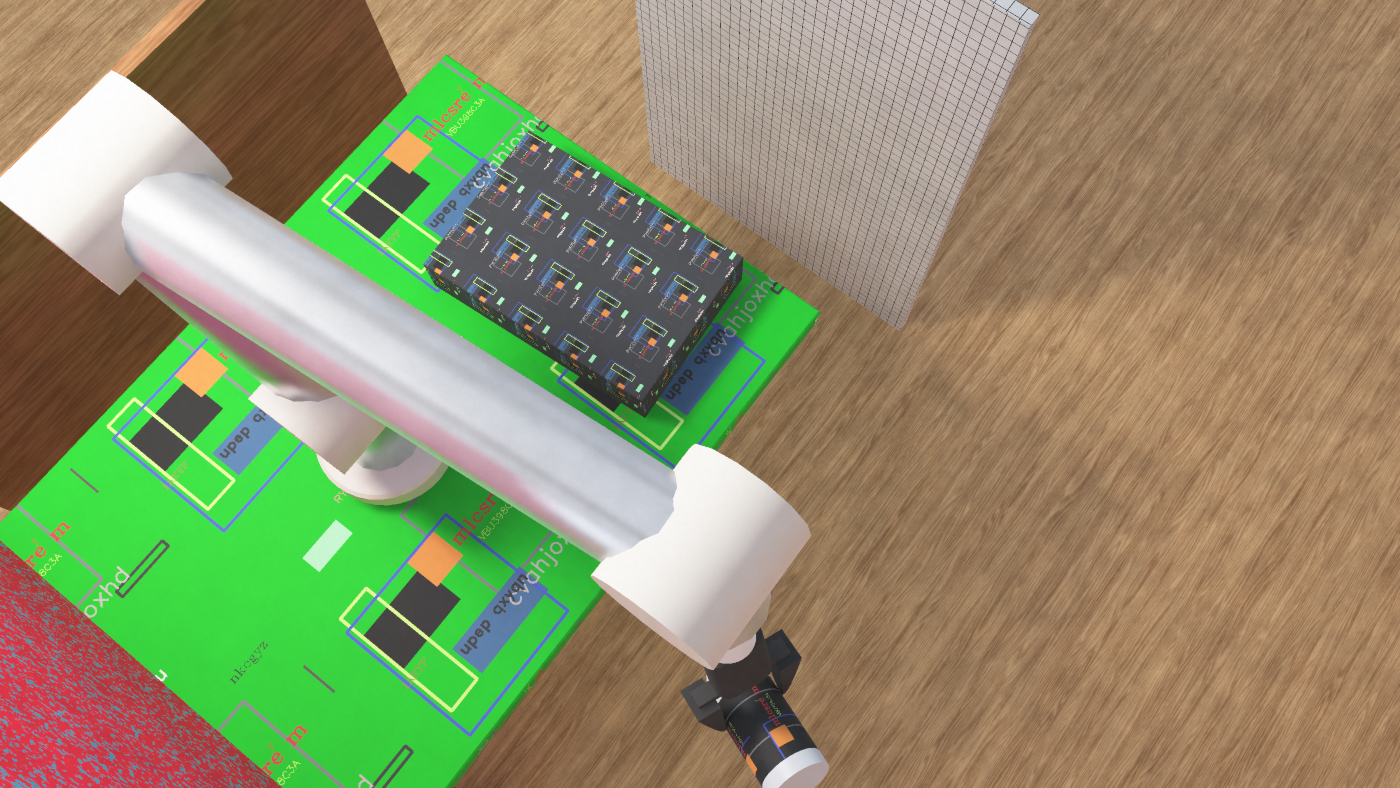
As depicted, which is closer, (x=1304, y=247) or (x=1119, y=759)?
(x=1119, y=759)

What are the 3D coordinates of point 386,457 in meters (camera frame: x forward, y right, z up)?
(1.186, -0.315, -0.064)

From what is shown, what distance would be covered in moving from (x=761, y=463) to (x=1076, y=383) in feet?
1.91

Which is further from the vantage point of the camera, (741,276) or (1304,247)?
(1304,247)

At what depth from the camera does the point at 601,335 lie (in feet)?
4.06

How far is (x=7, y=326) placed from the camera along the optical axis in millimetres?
1301

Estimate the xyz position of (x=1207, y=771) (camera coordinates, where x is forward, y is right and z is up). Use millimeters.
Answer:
(1900, 817, -607)

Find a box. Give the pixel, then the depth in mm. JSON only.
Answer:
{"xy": [586, 272], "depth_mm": 1261}

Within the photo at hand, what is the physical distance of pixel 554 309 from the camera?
1.25m

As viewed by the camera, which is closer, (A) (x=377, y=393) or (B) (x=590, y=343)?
(A) (x=377, y=393)

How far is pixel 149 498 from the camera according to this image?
1250 mm

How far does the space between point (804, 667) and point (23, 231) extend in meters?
1.30

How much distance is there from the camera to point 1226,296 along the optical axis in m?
2.15

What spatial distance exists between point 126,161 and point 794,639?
55.27 inches

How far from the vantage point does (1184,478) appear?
204.8 cm

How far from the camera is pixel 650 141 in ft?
7.12

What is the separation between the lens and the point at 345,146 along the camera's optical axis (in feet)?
5.36

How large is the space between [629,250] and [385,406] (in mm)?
500
